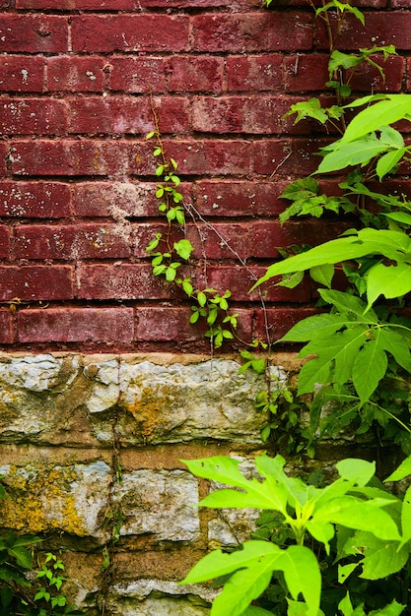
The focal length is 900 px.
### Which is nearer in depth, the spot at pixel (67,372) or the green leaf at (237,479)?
green leaf at (237,479)

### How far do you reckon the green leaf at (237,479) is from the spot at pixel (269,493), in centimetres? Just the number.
5.2

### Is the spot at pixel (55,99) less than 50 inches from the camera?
no

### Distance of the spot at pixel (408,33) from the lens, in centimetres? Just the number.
176.5

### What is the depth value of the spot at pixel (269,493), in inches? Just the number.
49.8

